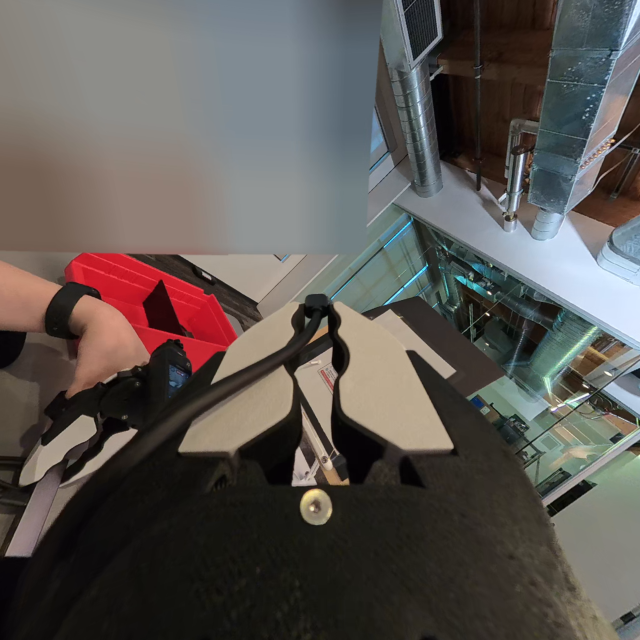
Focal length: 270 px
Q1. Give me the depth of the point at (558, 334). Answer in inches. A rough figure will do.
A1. 146 inches.

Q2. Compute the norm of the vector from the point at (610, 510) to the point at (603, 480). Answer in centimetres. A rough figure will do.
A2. 33 centimetres.

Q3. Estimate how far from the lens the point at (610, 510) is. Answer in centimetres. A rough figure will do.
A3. 300 centimetres.

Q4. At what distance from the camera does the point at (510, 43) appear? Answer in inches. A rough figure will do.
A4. 82 inches.

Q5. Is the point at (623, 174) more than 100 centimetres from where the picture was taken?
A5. Yes.

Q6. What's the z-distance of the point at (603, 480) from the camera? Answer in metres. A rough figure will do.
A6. 3.21 metres.

